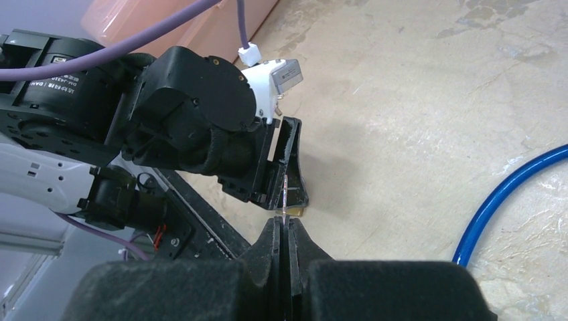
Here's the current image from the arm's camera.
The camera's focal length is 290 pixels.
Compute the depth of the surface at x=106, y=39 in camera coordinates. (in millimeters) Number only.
445
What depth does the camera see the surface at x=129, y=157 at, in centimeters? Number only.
24.6
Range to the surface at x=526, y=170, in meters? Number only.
0.259
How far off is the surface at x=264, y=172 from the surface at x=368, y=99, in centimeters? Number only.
18.8
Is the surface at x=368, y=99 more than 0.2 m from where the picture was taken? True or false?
true
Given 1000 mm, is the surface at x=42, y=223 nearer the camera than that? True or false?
true
